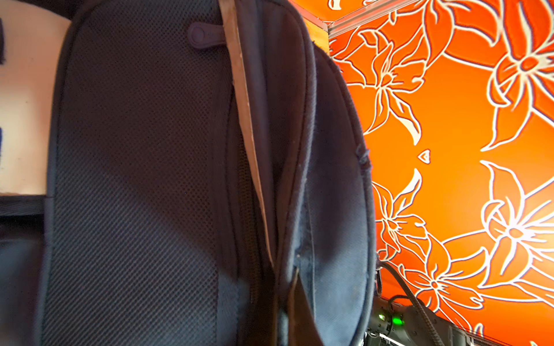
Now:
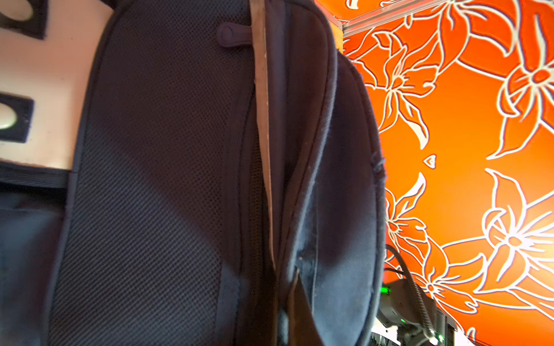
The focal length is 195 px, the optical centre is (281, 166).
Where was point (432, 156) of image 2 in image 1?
[426, 152]
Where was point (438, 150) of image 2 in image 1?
[432, 145]
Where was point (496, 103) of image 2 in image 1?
[486, 93]
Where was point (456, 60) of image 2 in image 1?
[443, 53]
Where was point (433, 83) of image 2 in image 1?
[421, 78]
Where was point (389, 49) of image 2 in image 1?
[375, 47]
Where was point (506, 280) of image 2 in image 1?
[510, 273]
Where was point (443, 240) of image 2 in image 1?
[444, 235]
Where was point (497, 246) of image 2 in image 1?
[498, 238]
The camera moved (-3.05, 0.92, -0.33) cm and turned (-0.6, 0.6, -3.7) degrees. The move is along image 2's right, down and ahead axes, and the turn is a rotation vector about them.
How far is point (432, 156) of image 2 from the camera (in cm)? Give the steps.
In image 1: (426, 152)
Lens distortion: small
Without the rotation = (426, 152) rotated by (0.6, -0.6, 3.7) degrees = (424, 159)
Parallax in x = 424 - 432 = -8 px, too small to triangulate
Estimated depth ~ 62.7 cm
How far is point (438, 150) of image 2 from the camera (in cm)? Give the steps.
In image 1: (432, 145)
Lens distortion: small
Without the rotation = (432, 145) rotated by (0.6, -0.6, 3.7) degrees = (430, 153)
Parallax in x = 430 - 438 = -8 px, too small to triangulate
Estimated depth ~ 61.3 cm
